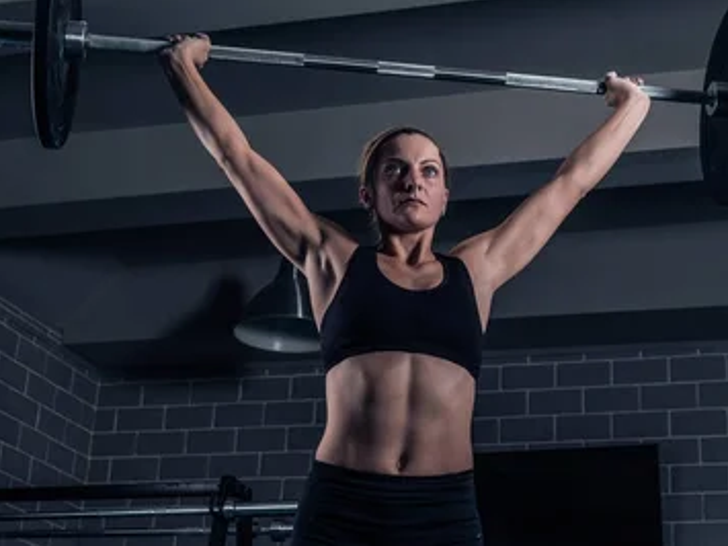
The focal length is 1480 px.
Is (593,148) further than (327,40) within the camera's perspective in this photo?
No

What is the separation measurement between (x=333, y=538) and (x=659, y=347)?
12.8ft

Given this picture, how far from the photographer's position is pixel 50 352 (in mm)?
6076

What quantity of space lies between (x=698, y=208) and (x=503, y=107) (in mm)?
1103

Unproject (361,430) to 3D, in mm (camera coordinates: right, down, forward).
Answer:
(-3, 226, 2144)

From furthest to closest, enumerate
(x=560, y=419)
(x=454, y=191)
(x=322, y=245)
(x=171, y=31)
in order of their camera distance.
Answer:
(x=560, y=419) > (x=454, y=191) > (x=171, y=31) > (x=322, y=245)

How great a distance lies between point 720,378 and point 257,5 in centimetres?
278

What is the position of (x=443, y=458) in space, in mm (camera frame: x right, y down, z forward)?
(116, 268, 2149)

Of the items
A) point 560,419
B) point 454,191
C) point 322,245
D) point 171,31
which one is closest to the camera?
point 322,245

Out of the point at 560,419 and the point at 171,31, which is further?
the point at 560,419

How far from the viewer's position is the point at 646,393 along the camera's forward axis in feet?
18.8

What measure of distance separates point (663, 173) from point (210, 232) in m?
1.97

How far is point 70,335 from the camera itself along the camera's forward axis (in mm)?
6083

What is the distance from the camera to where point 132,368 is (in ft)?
20.9

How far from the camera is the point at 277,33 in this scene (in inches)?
172

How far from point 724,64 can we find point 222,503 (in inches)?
66.7

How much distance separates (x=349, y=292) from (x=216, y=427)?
409cm

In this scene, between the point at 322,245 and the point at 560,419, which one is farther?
the point at 560,419

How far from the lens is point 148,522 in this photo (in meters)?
6.09

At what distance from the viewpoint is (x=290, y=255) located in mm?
2381

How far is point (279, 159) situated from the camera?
15.6 ft

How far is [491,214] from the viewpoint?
5.29 meters

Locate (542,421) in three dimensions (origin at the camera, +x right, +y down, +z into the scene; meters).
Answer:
(0.70, 0.58, 5.83)
